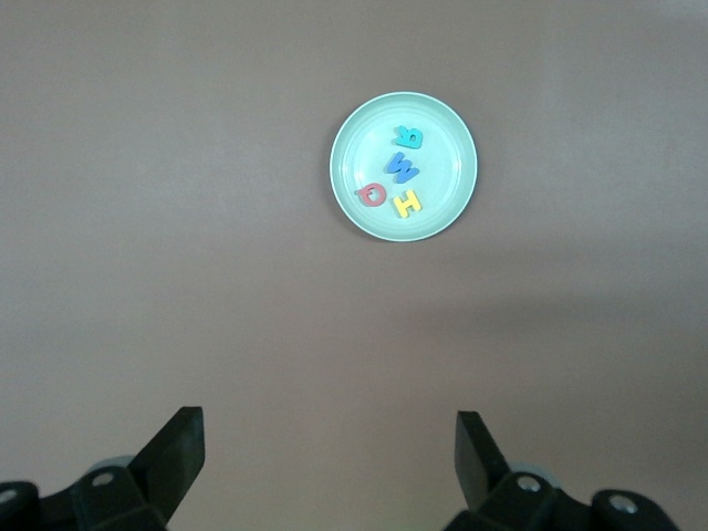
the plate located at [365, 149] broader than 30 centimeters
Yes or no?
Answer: No
